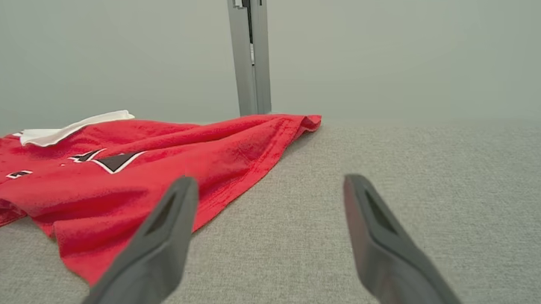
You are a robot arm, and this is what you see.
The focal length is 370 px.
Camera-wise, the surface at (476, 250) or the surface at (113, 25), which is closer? The surface at (476, 250), by the look of it.
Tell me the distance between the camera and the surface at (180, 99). It's roughly 82.4 centimetres from the lens.
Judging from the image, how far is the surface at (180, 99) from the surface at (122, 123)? I get 40.8 centimetres.
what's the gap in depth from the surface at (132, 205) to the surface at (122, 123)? It's 13.7 centimetres deeper.
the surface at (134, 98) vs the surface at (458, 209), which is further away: The surface at (134, 98), by depth.
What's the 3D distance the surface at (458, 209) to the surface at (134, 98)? Somewhere around 71.9 centimetres.
